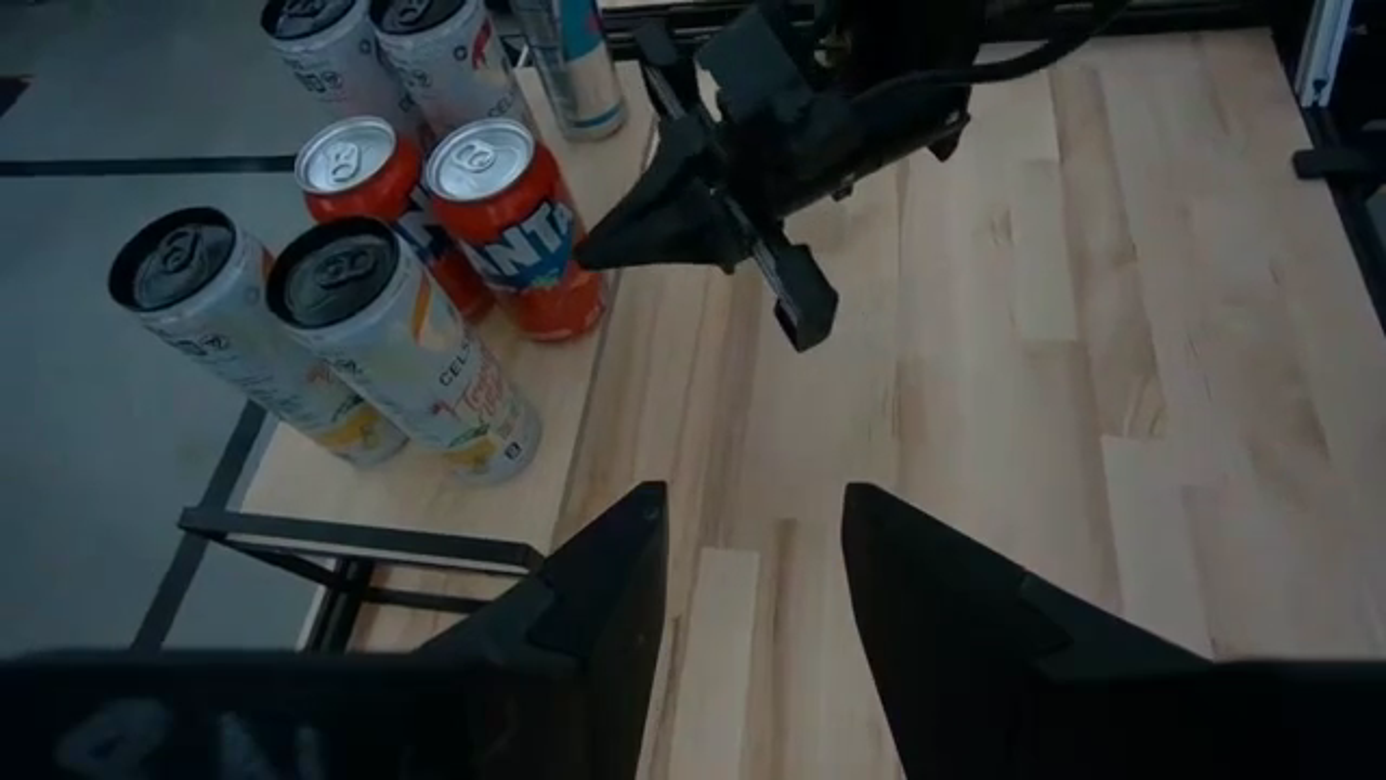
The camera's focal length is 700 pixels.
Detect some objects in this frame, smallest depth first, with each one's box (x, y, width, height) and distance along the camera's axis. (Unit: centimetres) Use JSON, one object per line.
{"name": "white beverage can", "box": [266, 217, 275, 268], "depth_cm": 26.2}
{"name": "white beverage can", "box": [108, 208, 297, 258], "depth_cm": 28.1}
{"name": "white beverage can", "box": [370, 0, 163, 139], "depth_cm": 35.3}
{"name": "white beverage can", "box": [260, 0, 175, 150], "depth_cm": 36.1}
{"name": "black metal shelf frame", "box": [0, 0, 1386, 652], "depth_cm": 50.4}

